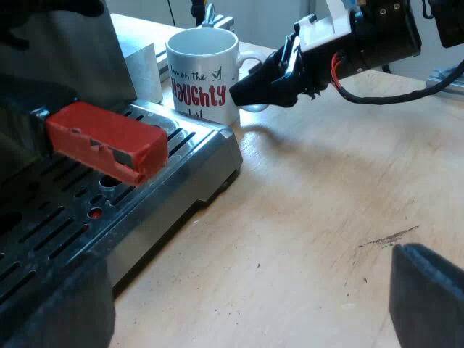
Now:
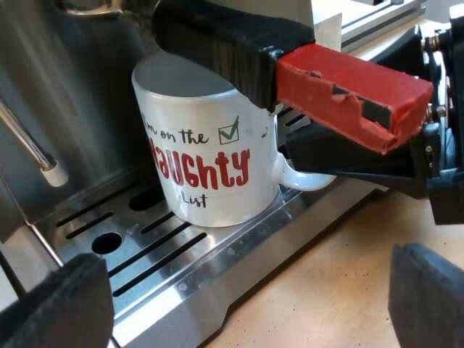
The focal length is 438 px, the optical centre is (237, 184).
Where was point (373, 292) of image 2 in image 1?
[203, 290]
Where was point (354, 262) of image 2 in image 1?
[186, 268]
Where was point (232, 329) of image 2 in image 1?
out of view
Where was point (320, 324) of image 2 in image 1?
[160, 329]
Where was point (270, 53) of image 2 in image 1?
[37, 115]
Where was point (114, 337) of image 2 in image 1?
out of view
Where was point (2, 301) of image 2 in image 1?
out of view
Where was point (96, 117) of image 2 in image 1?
out of view
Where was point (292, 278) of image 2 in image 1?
[132, 294]
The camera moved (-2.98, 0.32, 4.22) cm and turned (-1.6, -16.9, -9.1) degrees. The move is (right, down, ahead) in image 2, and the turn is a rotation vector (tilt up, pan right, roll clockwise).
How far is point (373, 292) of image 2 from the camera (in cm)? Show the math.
In image 1: (203, 290)
Lens distortion: small
Corrected for the turn = (203, 290) rotated by (1.6, 16.9, 9.1) degrees = (317, 282)
Shift in x = 317 - 373 = -56 px
Pixels from centre = 317 - 237 = 80 px
Depth = (focal length × move right - pixels from centre × move ahead) / shift = (438 × (-2.98) - 80 × 4.22) / (-56) = (-1305.24 - 337.6) / (-56) = -1642.84 / (-56) = 29.3 cm
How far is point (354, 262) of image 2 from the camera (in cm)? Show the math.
In image 1: (186, 268)
Lens distortion: small
Corrected for the turn = (186, 268) rotated by (1.6, 16.9, 9.1) degrees = (304, 257)
Shift in x = 304 - 354 = -50 px
Pixels from centre = 304 - 237 = 67 px
Depth = (focal length × move right - pixels from centre × move ahead) / shift = (438 × (-2.98) - 67 × 4.22) / (-50) = (-1305.24 - 282.74) / (-50) = -1587.98 / (-50) = 31.8 cm
